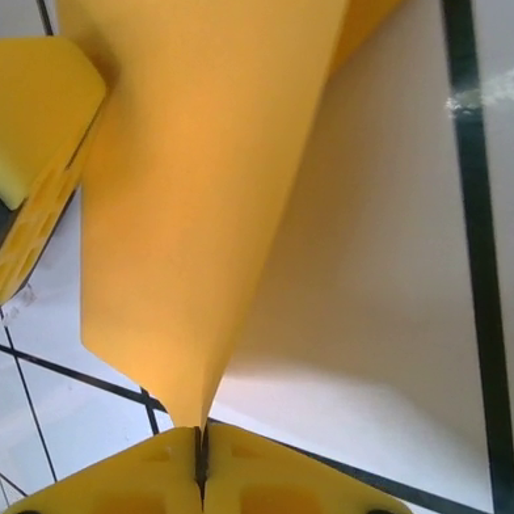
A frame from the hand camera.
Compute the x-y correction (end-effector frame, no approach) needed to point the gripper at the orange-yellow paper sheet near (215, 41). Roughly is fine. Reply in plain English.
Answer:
The move is 0 in right and 3 in up.
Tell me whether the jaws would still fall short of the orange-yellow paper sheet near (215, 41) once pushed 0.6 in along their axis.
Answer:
yes
